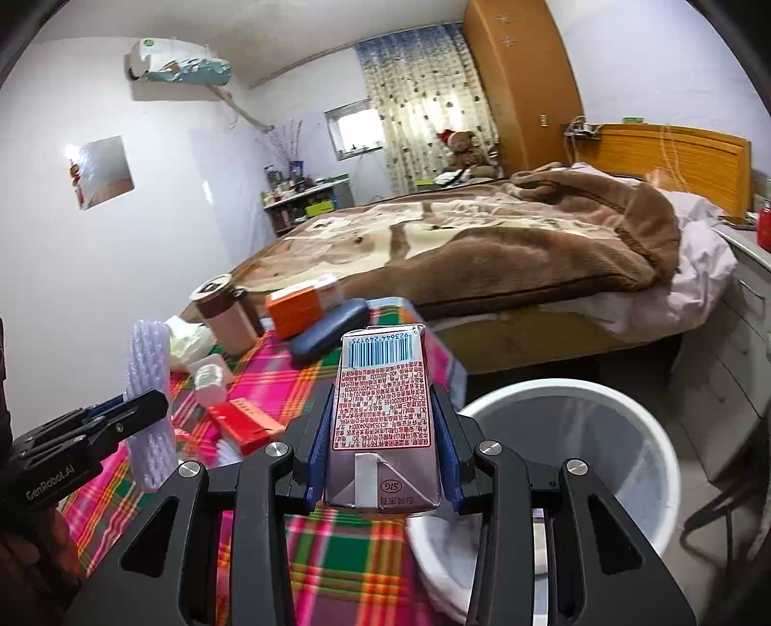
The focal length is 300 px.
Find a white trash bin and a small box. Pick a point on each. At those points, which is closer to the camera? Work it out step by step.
White trash bin: at (550, 420), depth: about 27.4 cm
Small box: at (295, 307), depth: about 48.2 cm
Compare the depths: 27.4 < 48.2
Closer to the camera: white trash bin
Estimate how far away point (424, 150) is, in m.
2.344
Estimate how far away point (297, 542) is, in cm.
19.3
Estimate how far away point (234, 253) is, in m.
2.070
